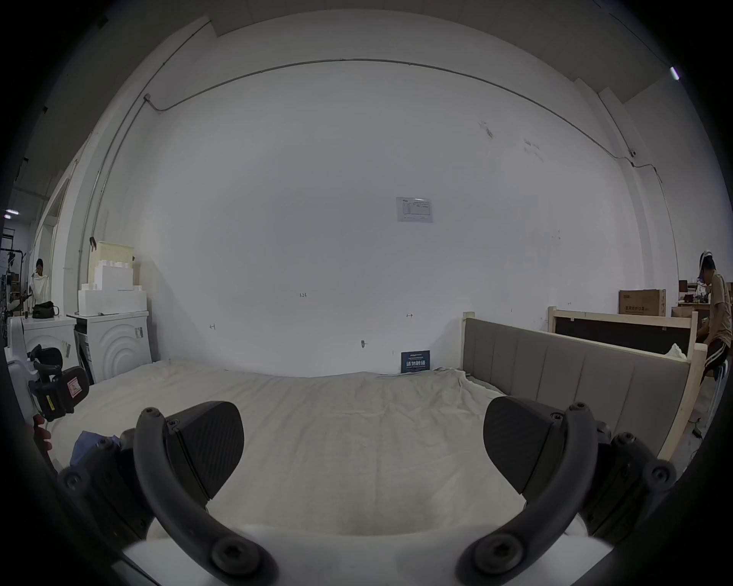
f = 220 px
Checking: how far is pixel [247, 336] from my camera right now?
3.9 feet.
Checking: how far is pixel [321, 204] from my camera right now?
4.0 feet.
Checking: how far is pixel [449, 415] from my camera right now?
2.2 feet.
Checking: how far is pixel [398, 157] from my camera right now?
4.1 feet.
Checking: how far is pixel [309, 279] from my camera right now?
4.0 feet.
